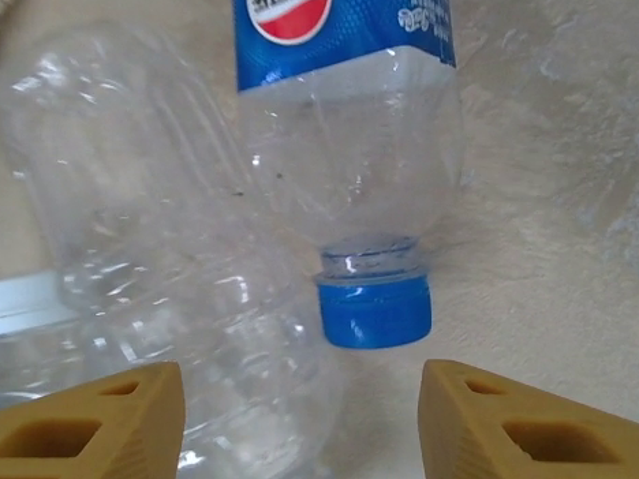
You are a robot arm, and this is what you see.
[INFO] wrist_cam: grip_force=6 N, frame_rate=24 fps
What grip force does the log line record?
6 N
how far left-right is the cap @ 373,307 relative to the hand
(Unit: centimeters)
1.8 to the right
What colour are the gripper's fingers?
They are a yellowish-orange, mustard-like colour.
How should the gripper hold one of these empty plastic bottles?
Grip it gently around the body, since the thin plastic can crush easily.
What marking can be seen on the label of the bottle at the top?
It has part of a round red and white emblem with some white lettering.
